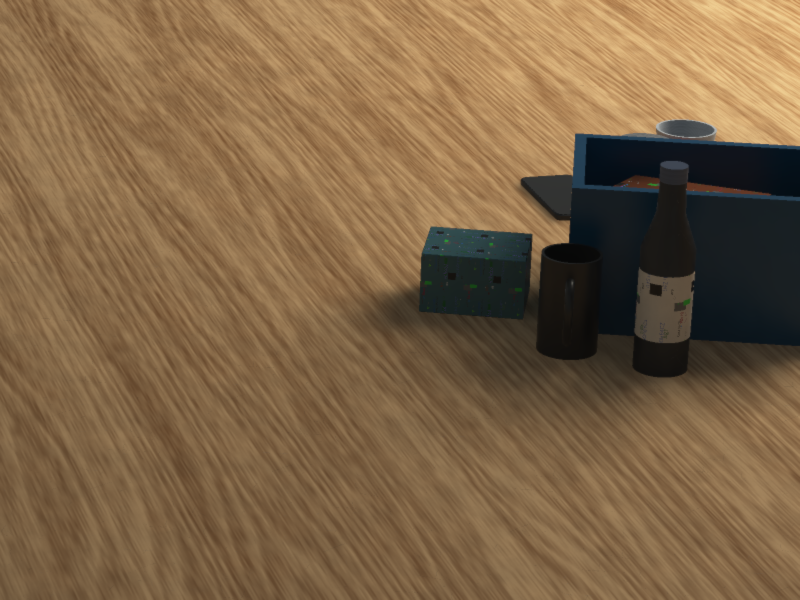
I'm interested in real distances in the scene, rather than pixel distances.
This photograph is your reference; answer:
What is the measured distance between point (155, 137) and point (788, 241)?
3.329 ft

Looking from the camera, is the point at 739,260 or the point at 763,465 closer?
the point at 763,465

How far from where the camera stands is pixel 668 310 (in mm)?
3095

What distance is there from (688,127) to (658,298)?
2.226 feet

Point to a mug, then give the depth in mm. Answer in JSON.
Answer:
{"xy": [569, 301], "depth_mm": 3100}

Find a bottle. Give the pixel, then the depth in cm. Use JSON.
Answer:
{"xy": [666, 281], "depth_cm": 308.3}

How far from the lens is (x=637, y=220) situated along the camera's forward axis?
3.185m

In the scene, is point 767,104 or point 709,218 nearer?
point 709,218

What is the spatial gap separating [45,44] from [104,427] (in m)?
1.409

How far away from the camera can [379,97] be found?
4053 millimetres

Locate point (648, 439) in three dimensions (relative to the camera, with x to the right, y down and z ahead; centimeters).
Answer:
(25.4, 14.3, 296.5)

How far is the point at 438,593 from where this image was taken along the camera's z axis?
8.598ft

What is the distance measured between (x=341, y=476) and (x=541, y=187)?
921 millimetres

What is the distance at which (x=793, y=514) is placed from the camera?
2.807 m

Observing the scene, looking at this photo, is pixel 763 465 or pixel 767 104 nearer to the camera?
pixel 763 465

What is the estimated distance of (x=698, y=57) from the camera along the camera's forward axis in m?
4.302

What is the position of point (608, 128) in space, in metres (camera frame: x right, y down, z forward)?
(0.285, -0.234, 3.956)

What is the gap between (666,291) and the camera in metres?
3.087

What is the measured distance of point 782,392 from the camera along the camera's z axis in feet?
10.155
